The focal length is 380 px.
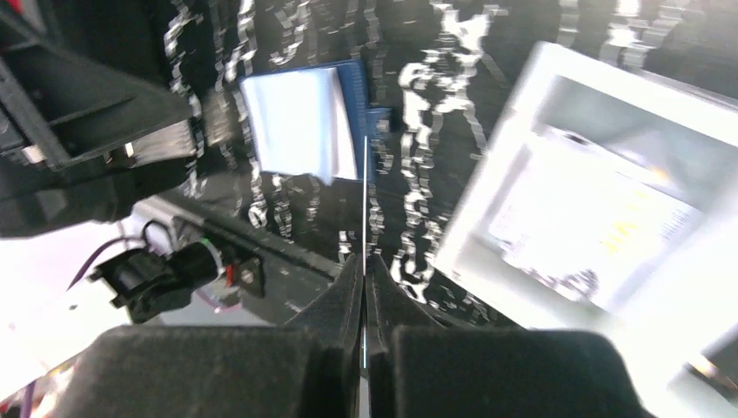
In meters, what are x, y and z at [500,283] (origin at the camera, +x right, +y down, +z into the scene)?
(0.096, 0.052, 0.277)

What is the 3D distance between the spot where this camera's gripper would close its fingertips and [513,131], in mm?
103

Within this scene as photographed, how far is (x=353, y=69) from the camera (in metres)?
0.30

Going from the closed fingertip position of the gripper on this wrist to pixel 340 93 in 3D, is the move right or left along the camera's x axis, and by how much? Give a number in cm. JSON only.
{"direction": "left", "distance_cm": 2.2}

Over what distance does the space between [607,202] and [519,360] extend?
0.786 feet

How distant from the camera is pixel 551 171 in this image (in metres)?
0.24

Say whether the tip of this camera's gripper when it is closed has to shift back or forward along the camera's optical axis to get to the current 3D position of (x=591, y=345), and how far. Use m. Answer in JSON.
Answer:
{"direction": "back", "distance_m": 0.117}

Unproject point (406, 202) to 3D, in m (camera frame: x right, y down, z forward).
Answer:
(0.033, -0.009, 0.335)

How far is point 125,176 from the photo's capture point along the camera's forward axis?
0.43 meters

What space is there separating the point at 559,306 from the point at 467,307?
8.9 centimetres

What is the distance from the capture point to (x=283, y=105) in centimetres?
36.0

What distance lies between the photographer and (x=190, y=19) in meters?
0.41

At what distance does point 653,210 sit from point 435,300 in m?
0.19

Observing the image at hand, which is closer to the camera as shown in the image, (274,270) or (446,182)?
(446,182)

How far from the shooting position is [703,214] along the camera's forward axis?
0.21 m

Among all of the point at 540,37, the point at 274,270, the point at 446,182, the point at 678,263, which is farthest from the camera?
the point at 274,270

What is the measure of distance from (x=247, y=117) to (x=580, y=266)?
347mm

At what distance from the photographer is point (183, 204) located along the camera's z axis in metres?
0.56

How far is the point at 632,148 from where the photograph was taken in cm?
21.7

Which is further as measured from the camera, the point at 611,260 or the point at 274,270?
the point at 274,270

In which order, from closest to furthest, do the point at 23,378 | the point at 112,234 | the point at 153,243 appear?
the point at 23,378 < the point at 153,243 < the point at 112,234

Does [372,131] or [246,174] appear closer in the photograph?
[372,131]

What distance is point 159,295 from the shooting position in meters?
0.44

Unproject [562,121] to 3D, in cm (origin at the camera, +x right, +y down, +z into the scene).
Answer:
(12.0, -5.7, 23.4)

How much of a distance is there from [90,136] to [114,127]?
0.01 meters

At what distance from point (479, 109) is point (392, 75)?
0.07 metres

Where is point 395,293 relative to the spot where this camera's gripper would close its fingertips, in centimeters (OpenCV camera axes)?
(0.9, 0.2, -4.8)
